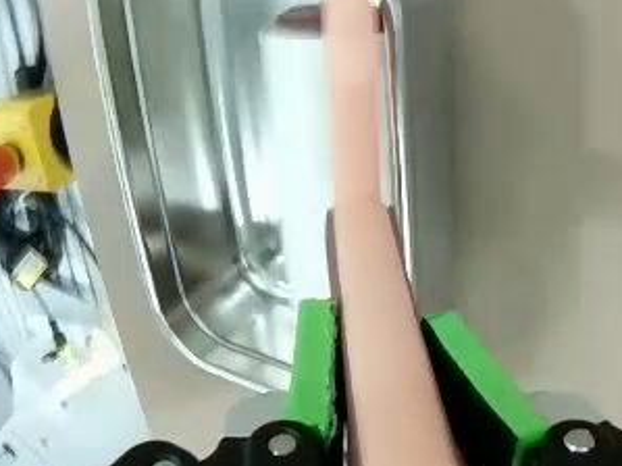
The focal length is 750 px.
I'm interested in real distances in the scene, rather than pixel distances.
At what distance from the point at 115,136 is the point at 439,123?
125 millimetres

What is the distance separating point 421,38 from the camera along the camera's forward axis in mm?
216

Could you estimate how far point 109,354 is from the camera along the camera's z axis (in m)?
0.752

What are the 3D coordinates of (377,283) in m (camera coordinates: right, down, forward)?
(0.013, 0.010, 0.151)

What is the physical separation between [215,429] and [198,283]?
0.522 ft

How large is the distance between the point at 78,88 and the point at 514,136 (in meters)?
0.239

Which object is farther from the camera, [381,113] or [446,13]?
[446,13]

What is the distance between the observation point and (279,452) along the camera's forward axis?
10.7 centimetres

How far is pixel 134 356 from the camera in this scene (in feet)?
1.560

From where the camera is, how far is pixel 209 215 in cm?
33.3

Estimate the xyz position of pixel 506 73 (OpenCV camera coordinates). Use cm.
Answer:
(6.6, -5.4, 24.4)

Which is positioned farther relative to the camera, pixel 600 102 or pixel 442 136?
pixel 442 136

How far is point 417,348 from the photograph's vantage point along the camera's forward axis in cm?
13.6

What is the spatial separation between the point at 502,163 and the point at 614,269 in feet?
0.185

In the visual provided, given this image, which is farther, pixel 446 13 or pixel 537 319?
pixel 537 319

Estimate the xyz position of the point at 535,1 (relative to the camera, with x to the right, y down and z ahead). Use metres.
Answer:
(0.072, -0.074, 0.225)

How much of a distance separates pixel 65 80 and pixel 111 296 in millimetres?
140

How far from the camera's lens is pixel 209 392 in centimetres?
44.2

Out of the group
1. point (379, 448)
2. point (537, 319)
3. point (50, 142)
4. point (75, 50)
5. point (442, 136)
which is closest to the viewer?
point (379, 448)

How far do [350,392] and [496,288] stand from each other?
17.0 cm

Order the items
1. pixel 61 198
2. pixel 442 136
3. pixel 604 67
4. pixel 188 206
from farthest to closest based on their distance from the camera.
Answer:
pixel 61 198 > pixel 188 206 > pixel 442 136 > pixel 604 67

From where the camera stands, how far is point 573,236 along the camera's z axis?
0.844ft

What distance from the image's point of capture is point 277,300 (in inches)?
13.64
